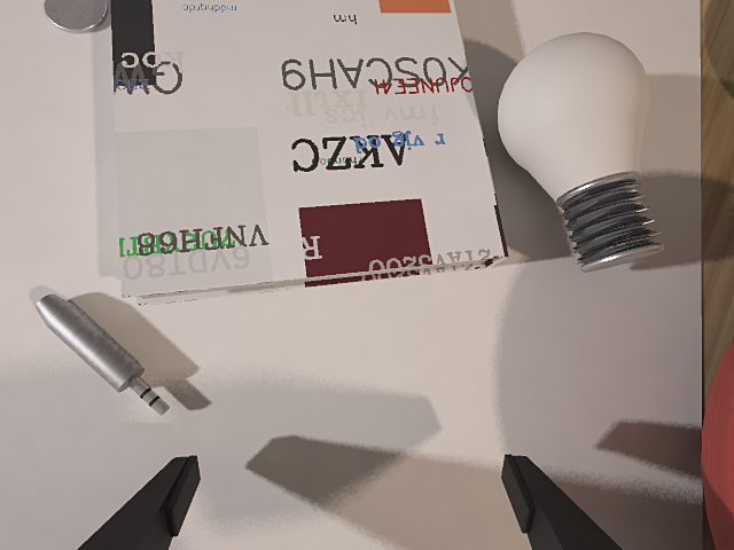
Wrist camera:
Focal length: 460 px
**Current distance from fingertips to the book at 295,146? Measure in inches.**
Around 3.9 inches to the book at 295,146.

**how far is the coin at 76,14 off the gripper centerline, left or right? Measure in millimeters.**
Approximately 96 millimeters to the left.

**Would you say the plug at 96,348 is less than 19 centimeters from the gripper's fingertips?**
Yes

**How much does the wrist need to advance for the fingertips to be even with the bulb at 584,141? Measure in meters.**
I'd say 0.044 meters.

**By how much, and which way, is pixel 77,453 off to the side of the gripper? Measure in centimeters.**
8.0 centimeters to the left.

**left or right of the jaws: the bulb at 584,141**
For the bulb at 584,141, it's right.

